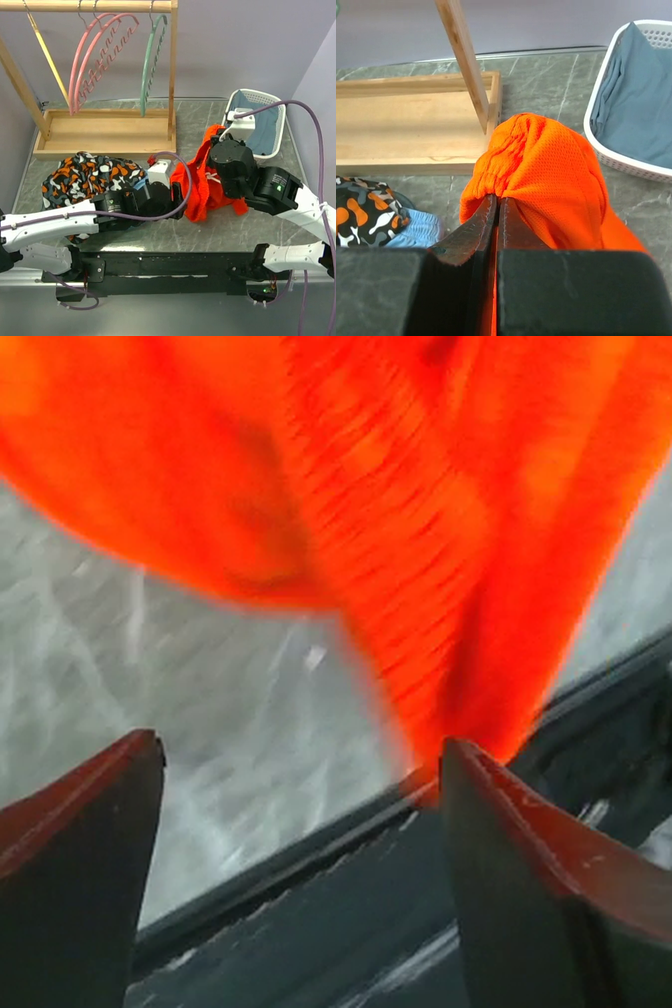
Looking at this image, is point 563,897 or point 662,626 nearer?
point 563,897

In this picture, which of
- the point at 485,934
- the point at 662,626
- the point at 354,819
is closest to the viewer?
the point at 485,934

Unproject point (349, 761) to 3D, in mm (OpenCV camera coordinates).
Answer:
(6, 42, 369)

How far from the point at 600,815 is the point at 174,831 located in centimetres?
22.8

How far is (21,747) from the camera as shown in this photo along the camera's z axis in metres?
0.309

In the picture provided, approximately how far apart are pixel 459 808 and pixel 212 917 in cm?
24.2

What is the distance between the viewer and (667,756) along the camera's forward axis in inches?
17.17

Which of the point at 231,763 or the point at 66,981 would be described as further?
the point at 231,763

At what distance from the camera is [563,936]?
0.071 metres

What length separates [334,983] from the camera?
363mm

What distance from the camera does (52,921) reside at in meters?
0.092

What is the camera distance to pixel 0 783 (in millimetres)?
307

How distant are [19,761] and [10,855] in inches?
9.47

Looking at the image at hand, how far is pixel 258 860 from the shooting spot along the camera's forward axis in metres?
0.351

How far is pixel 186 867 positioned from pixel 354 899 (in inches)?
3.24

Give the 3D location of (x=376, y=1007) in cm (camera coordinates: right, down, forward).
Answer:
(1.9, 15.9, 37.1)

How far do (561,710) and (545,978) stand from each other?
0.358 meters

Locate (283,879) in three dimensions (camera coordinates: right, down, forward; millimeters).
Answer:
(-24, 94, 356)

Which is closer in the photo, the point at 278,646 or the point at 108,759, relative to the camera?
the point at 108,759

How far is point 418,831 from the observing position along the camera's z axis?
0.382 metres

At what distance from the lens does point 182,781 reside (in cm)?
33.7

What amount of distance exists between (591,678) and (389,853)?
15.2 cm

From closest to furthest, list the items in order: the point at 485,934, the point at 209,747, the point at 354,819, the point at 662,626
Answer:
the point at 485,934
the point at 209,747
the point at 354,819
the point at 662,626
